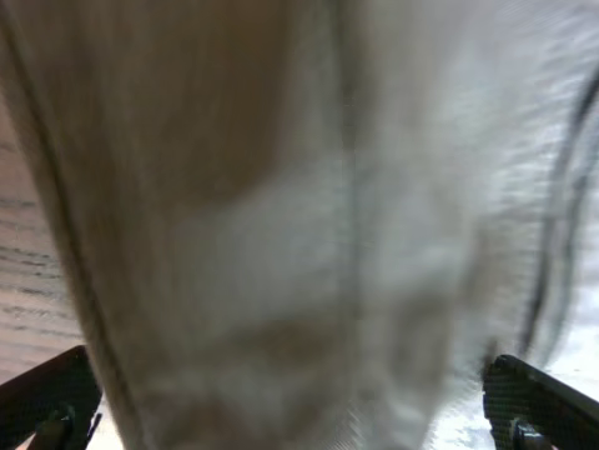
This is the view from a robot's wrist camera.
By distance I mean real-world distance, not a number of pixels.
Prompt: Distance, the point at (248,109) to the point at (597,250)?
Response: 8.2 cm

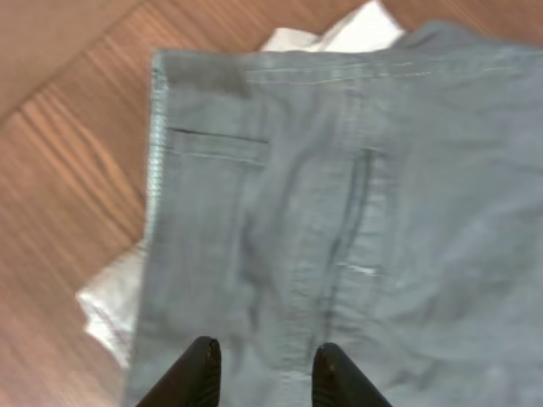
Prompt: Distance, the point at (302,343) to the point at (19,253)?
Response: 20.6 cm

